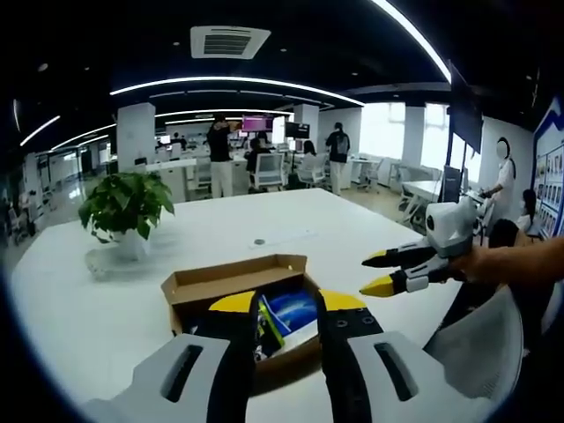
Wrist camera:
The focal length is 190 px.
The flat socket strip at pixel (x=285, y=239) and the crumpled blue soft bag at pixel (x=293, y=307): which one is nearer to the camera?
crumpled blue soft bag
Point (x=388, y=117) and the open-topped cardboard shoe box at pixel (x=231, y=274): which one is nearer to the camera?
open-topped cardboard shoe box at pixel (x=231, y=274)
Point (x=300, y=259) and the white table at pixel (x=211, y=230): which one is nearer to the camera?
point (x=300, y=259)
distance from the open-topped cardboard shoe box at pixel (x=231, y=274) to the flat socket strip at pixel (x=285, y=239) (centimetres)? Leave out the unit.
28.1
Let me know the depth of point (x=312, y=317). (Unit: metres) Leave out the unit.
0.314
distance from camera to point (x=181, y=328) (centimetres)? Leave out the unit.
25.4
